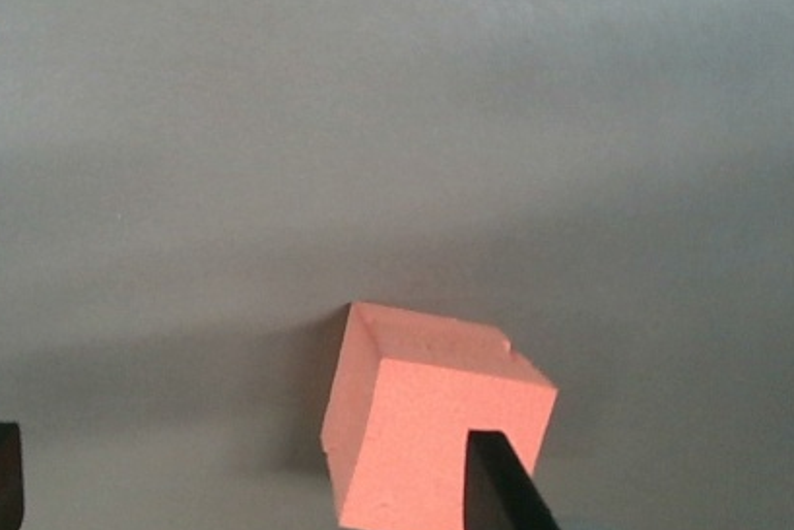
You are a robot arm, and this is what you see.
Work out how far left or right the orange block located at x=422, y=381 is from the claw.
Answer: 51 millimeters to the right, more or less.
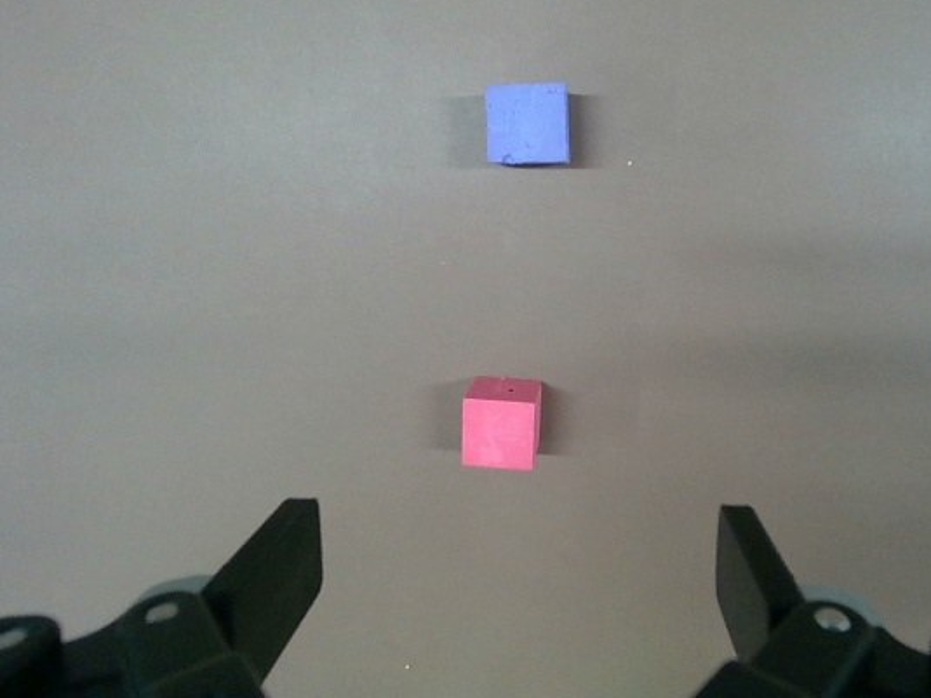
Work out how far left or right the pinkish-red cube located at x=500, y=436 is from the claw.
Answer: 42 millimeters to the left, more or less.
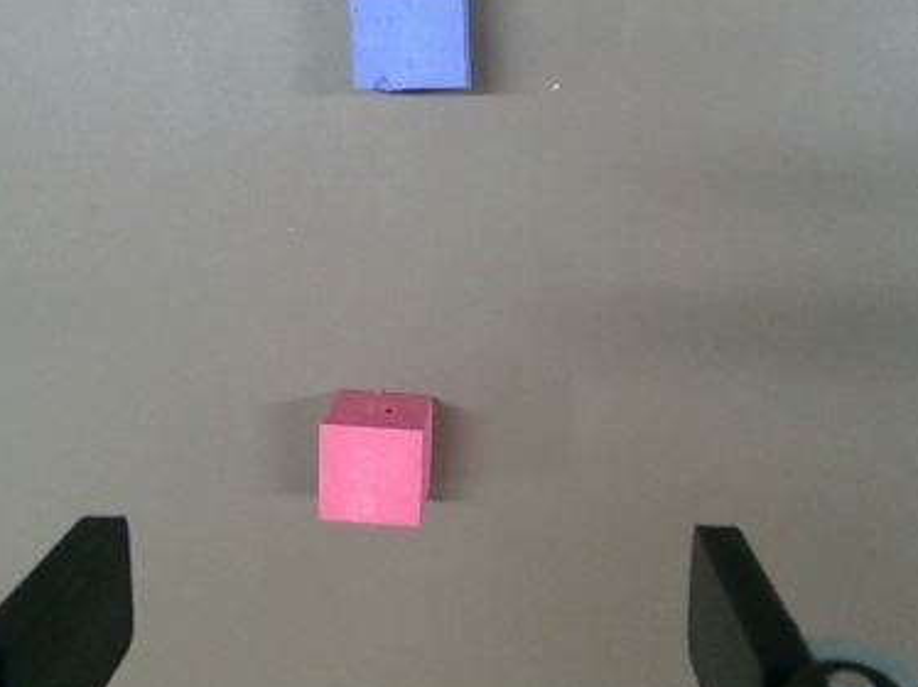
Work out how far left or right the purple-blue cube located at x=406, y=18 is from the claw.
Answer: 25 millimeters to the left, more or less.
